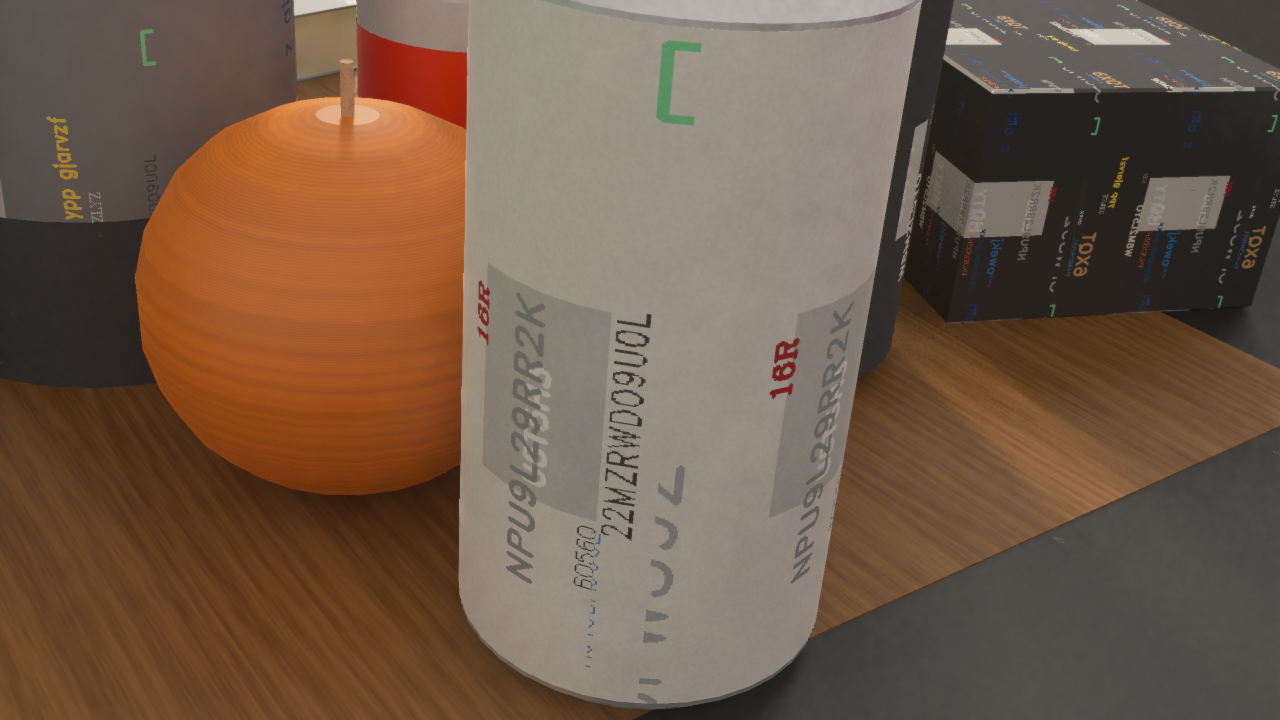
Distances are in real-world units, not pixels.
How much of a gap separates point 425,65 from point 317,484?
11.3 centimetres

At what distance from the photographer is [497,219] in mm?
205

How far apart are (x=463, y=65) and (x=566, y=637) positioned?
0.505 ft

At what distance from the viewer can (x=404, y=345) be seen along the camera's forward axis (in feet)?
0.809

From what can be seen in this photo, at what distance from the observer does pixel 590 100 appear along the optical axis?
0.186 meters

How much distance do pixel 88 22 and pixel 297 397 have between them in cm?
9.3

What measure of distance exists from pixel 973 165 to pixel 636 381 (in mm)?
183

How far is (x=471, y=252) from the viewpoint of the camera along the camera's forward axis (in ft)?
0.712

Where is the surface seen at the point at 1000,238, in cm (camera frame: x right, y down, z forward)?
(9.3, -3.2, 36.7)

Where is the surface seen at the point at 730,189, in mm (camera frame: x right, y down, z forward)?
(12, -23, 189)

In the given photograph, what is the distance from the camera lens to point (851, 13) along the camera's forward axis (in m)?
0.185

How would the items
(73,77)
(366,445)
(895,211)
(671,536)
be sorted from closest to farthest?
(671,536)
(366,445)
(73,77)
(895,211)

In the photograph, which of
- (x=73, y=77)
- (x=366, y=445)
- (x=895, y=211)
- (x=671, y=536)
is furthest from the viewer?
(x=895, y=211)

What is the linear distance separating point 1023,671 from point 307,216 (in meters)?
0.150

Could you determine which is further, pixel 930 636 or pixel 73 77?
pixel 73 77

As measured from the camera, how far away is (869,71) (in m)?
0.191

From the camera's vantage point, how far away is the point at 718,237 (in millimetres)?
193

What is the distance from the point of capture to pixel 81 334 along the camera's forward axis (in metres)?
0.309

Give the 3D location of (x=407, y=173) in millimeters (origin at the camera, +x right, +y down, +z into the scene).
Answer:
(-42, -33, 252)

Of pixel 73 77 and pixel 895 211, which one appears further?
pixel 895 211

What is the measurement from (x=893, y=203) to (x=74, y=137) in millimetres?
174

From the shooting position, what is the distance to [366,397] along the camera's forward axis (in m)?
0.248

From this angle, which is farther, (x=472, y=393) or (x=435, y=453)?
(x=435, y=453)
